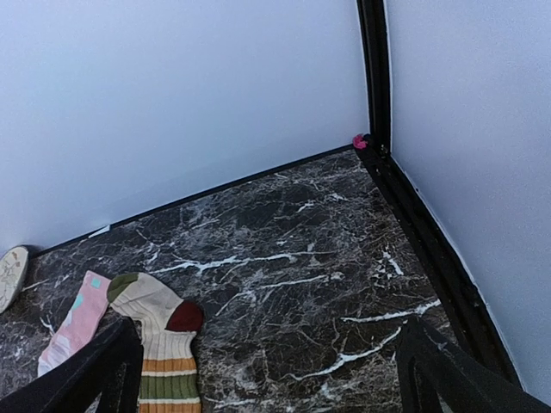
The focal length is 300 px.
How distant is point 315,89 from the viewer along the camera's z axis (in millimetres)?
438

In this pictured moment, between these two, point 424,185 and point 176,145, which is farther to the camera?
point 176,145

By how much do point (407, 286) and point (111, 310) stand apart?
1.388 feet

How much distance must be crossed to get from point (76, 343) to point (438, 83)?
62.3cm

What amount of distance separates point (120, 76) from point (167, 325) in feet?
1.162

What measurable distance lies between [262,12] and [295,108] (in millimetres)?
166

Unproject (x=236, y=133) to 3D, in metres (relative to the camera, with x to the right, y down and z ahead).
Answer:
(-0.051, -0.118, 0.470)

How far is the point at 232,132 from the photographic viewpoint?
1.535 ft

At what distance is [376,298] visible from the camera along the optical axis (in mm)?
315

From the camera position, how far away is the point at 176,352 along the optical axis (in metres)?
0.324

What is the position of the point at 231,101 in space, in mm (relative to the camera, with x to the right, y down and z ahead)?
(-56, -159, 429)

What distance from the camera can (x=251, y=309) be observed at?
13.78 inches

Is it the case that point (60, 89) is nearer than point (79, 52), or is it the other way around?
point (79, 52)

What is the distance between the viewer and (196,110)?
1.405ft

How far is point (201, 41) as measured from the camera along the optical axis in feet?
1.164

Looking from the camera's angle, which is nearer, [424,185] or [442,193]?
[442,193]

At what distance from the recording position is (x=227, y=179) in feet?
1.744

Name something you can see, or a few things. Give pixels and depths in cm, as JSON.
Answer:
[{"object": "tan striped sock", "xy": [164, 344], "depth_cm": 33.7}]
